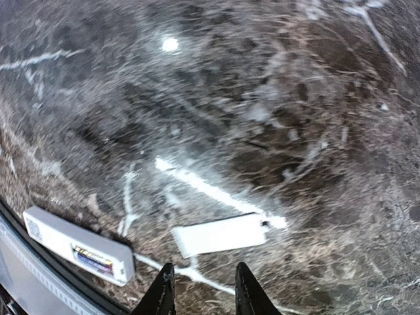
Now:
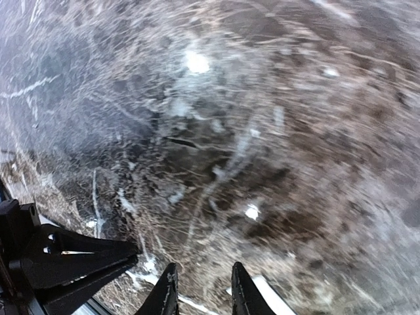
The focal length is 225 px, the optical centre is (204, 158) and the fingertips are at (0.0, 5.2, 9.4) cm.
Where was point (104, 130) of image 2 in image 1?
[153, 121]
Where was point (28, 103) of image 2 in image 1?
[28, 78]
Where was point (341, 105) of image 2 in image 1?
[386, 132]
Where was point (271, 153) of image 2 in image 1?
[333, 162]
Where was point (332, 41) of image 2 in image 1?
[389, 84]
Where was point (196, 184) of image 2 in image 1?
[263, 184]
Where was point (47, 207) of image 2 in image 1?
[47, 198]
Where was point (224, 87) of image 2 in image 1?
[304, 102]
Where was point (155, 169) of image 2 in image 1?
[219, 167]
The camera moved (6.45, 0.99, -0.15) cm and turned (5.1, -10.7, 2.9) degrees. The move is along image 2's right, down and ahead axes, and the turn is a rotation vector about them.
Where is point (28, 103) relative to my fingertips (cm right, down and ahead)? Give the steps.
Same point in image 1: (28, 78)
Lens distortion: too large to triangulate
Depth ≈ 20.9 cm
Right of the camera ≈ -21.2 cm
Down from the camera ≈ -6.6 cm
From the fingertips = (right, down, depth) − fingertips = (-21.2, -6.6, 20.9) − (0.0, 5.2, 9.4) = (-21.2, -11.8, 11.5) cm
If I closed now, would that point be between the fingertips? no
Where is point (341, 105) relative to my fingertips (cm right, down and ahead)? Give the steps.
Same point in image 1: (386, 132)
Lens distortion: too large to triangulate
Depth ≈ 8.3 cm
Right of the camera ≈ 5.9 cm
Down from the camera ≈ -2.2 cm
From the fingertips = (right, down, depth) − fingertips = (5.9, -2.2, 8.3) − (0.0, 5.2, 9.4) = (5.9, -7.4, -1.1) cm
If I closed now, would that point be between the fingertips? no
